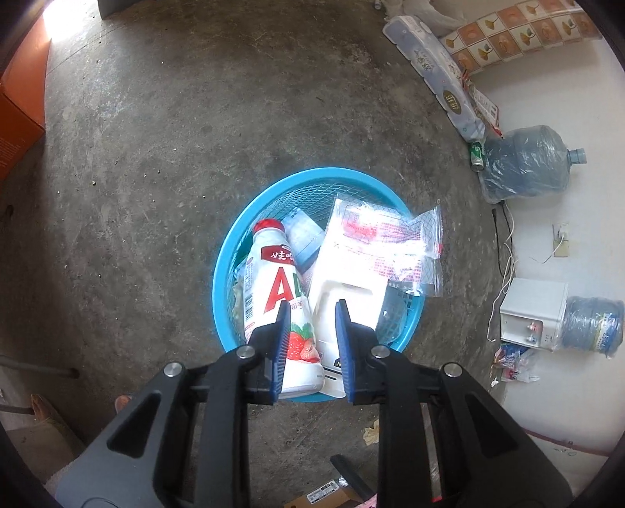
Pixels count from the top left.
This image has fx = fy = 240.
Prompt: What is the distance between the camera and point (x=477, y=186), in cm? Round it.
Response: Estimated at 73 cm.

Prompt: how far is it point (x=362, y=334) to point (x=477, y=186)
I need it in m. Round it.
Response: Straight line: 0.91 m.

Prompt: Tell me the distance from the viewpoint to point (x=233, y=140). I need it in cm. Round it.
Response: 38 cm, roughly.

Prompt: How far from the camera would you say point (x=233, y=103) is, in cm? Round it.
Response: The depth is 37 cm.

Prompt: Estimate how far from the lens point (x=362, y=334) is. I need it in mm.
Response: About 97 mm from the camera.

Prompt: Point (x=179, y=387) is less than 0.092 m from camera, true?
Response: Yes

